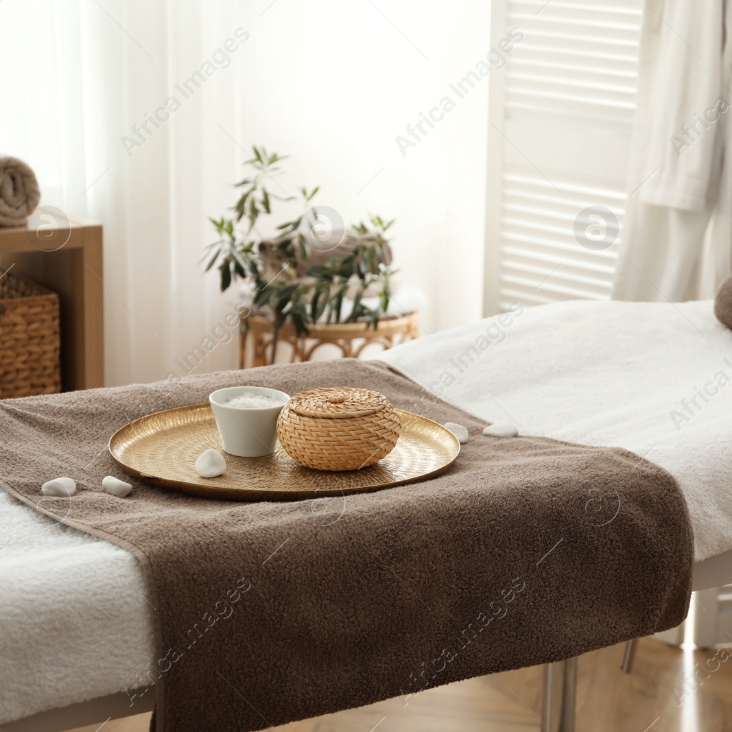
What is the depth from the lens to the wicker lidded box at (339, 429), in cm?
235.9
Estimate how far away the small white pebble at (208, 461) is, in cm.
235.7
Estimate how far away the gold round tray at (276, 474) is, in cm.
238.7
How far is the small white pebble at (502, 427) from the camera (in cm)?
250.9
